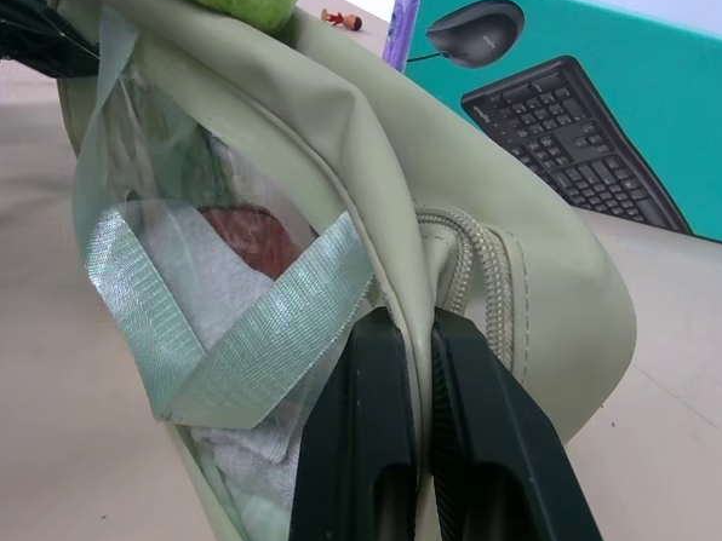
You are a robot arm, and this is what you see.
Find the distance between the point at (626, 236) and the camera. Measure in cm. Tell me briefly.
Answer:
42.6 cm or so.
Distance of the point at (429, 430) from the lens (cm)? Tell me briefly.
Answer:
Roughly 7.5 cm.
How far apart are the point at (429, 430) and the point at (556, 46) in real space, point to point (cm)? Tell me briefly.
Answer:
approx 38.4 cm
What depth would a depth sensor at the camera report for the point at (188, 314) (cm)? Tell me briefly.
Answer:
The camera is 16.0 cm from the point at (188, 314).
